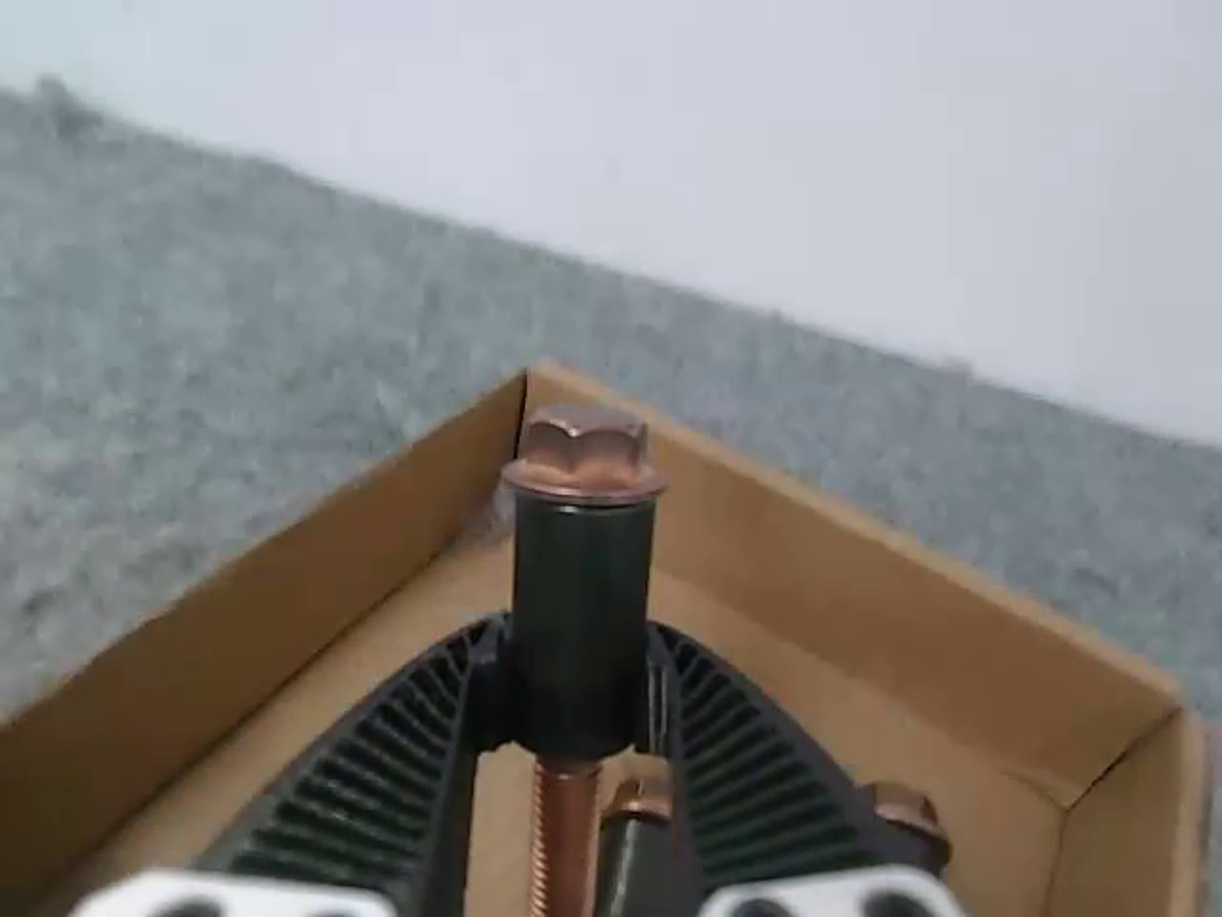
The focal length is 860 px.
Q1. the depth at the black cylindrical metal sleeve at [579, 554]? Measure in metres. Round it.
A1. 0.11

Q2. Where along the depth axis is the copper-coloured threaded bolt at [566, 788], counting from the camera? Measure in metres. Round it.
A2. 0.12

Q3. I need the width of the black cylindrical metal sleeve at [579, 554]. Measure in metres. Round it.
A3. 0.02

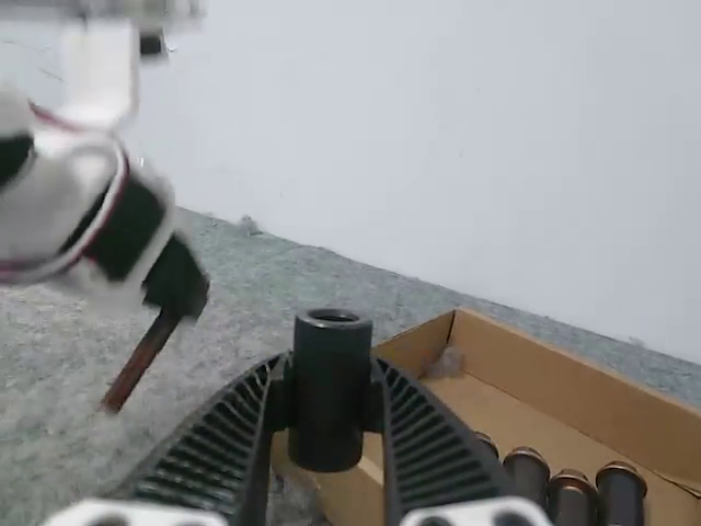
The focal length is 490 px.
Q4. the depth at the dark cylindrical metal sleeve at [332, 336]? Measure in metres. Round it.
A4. 0.11

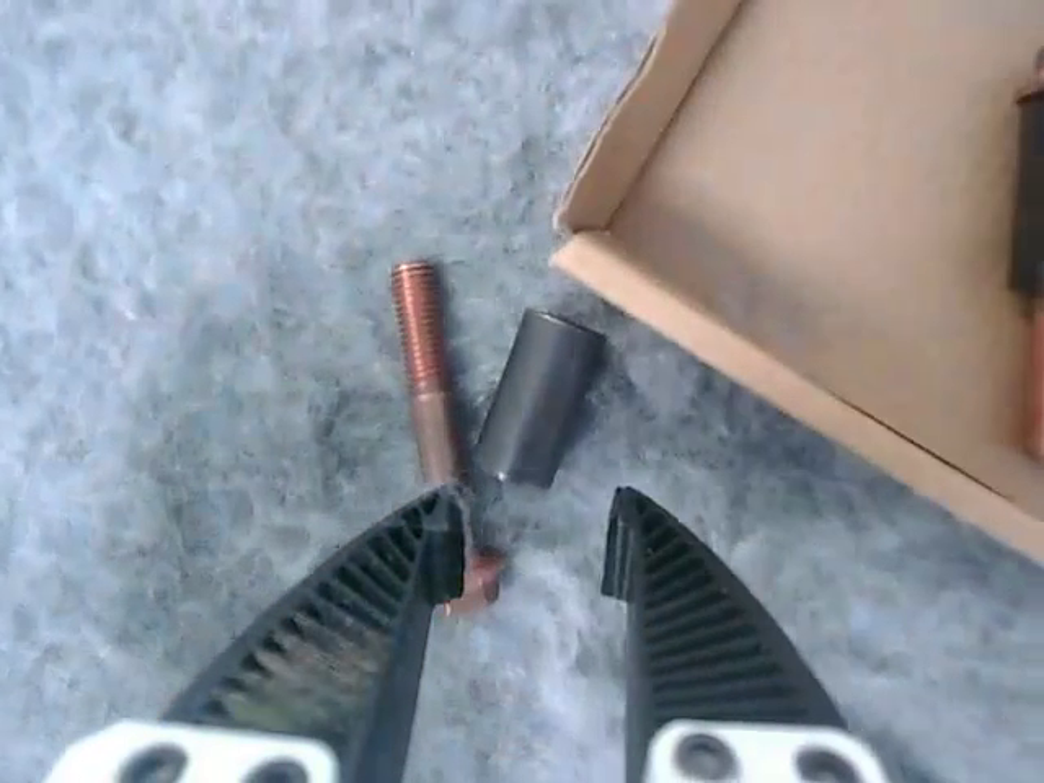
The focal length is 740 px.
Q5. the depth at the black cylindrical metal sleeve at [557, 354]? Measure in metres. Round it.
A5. 0.15

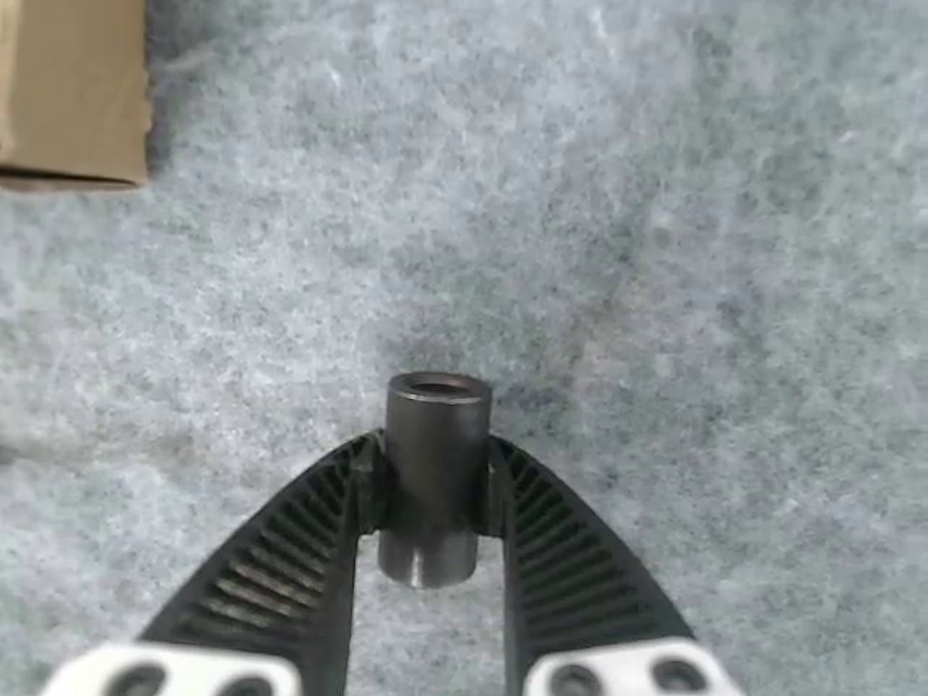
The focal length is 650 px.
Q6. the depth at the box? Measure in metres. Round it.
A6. 0.10

